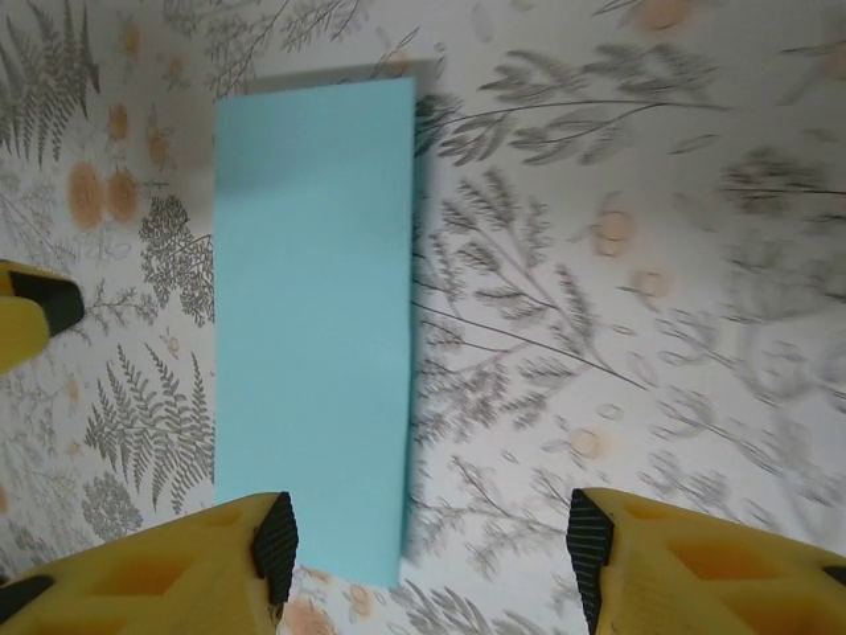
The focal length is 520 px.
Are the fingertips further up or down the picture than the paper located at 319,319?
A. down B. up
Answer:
A.
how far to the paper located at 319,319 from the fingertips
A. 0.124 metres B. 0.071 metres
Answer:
A.
